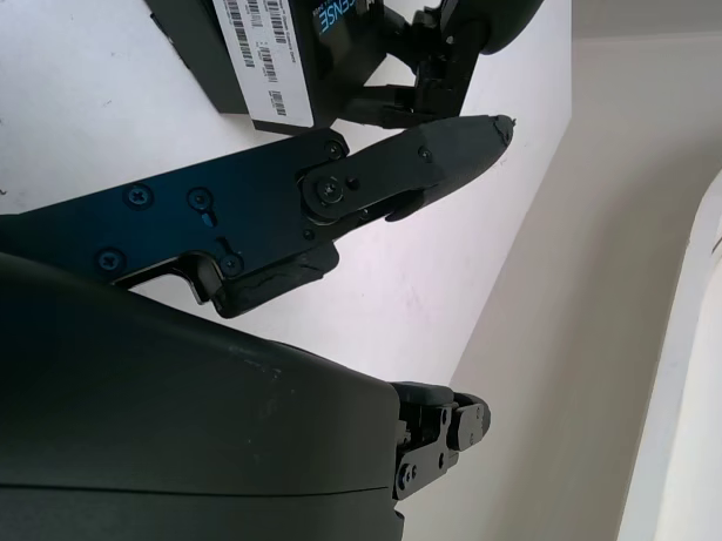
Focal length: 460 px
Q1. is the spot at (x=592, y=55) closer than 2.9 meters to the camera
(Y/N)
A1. Y

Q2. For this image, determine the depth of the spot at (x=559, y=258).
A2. 1007 millimeters

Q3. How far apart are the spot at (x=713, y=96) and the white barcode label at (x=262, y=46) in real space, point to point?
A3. 1204 millimeters

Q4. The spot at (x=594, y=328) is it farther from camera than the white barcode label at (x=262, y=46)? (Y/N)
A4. Y

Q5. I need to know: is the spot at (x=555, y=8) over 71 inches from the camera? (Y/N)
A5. N

